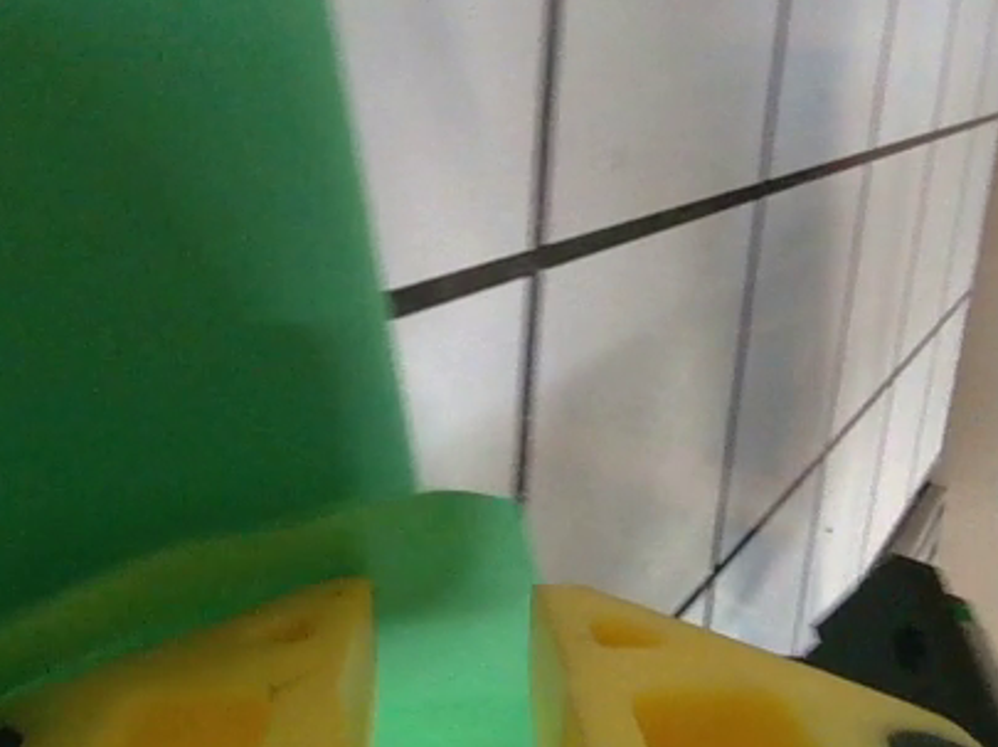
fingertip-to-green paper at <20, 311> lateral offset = 3.5cm to the left.
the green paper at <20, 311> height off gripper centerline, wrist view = 3.5cm up.
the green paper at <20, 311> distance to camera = 7.8cm.
